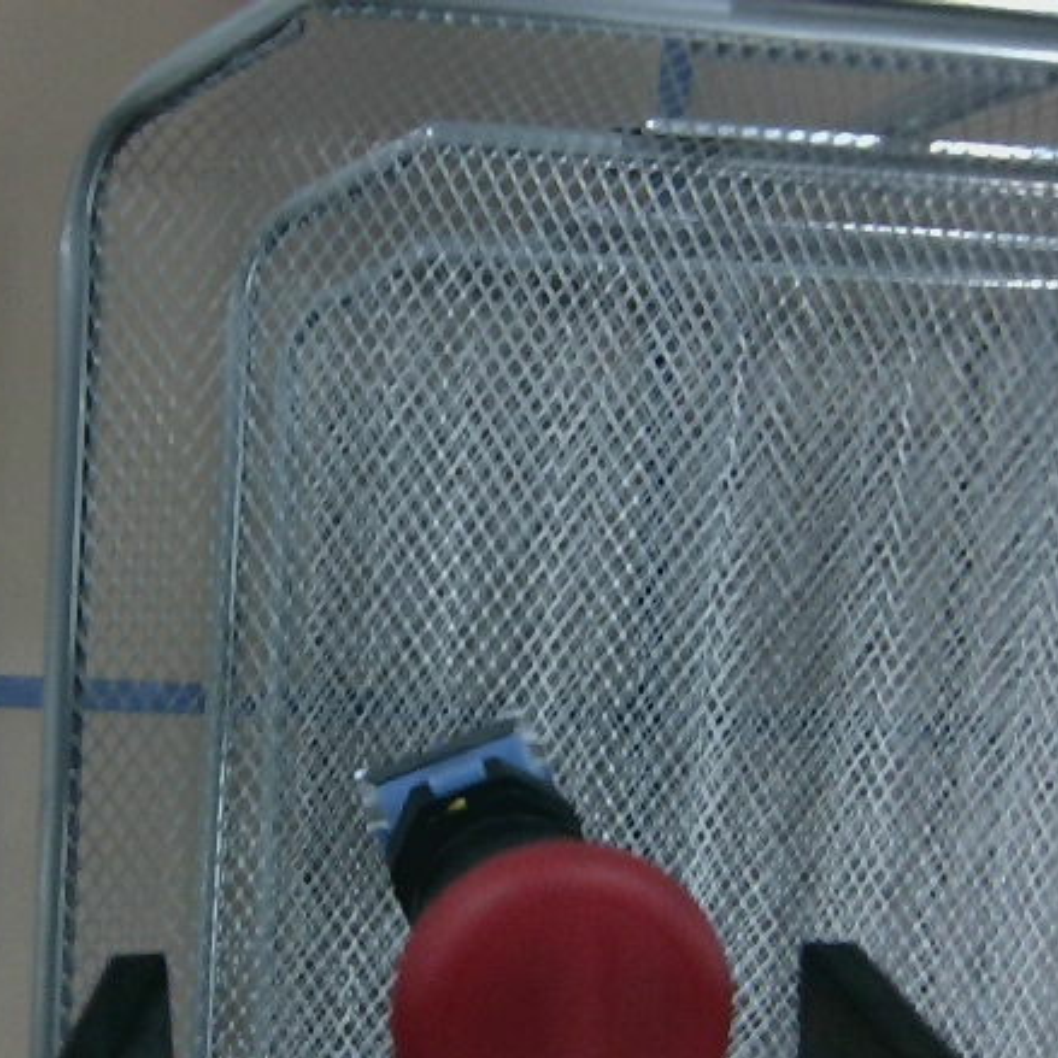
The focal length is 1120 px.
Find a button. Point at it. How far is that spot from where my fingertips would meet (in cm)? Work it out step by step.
Where the fingertips would meet: pixel (477, 982), depth ≈ 16.0 cm
Button: pixel (567, 991), depth ≈ 12.2 cm
Ahead = object depth − fingertip depth = 12.2 − 16.0 = -3.8 cm
Right of the fingertips ≈ 0.7 cm
Down from the fingertips ≈ -1.3 cm
Distance = √(ahead² + right² + down²) = √((-3.8)² + 0.7² + (-1.3)²) = 4.1 cm
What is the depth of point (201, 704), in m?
0.347
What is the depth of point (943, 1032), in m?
0.321
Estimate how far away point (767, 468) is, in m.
0.313
